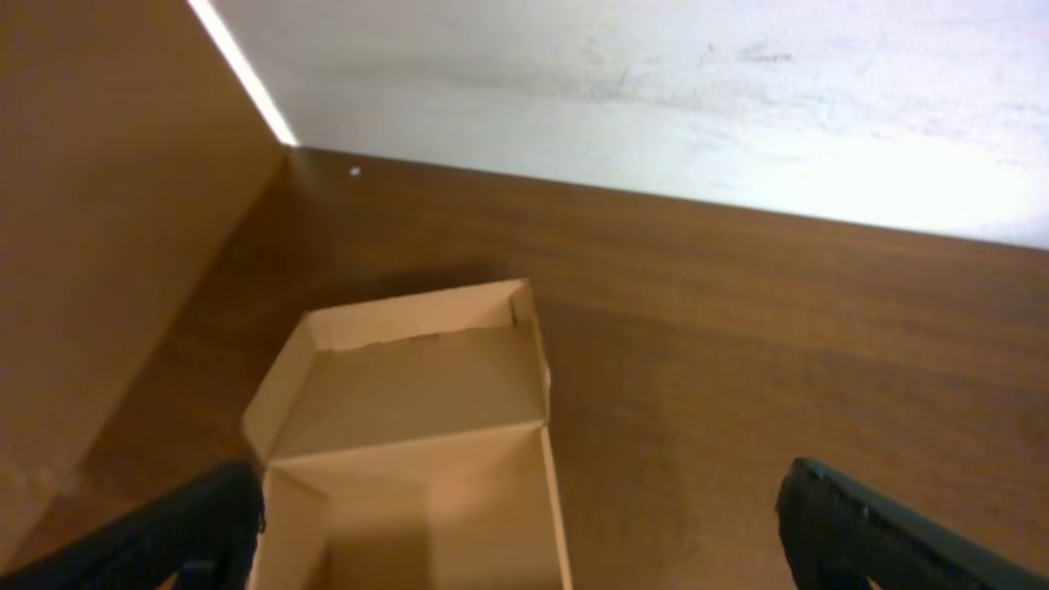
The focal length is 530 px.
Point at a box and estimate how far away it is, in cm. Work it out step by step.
Location: (399, 412)
Endpoints: (252, 446), (548, 434)
Apparent size = √((548 - 252)² + (446 - 434)²) = 296 px
Physical size ≈ 20.4 cm
Distance from the camera = focal length · physical size / apparent size = 530 · 20.4 / 296 = 36.5 cm
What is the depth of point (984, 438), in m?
0.41
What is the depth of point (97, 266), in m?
0.47
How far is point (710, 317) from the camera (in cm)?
49.3
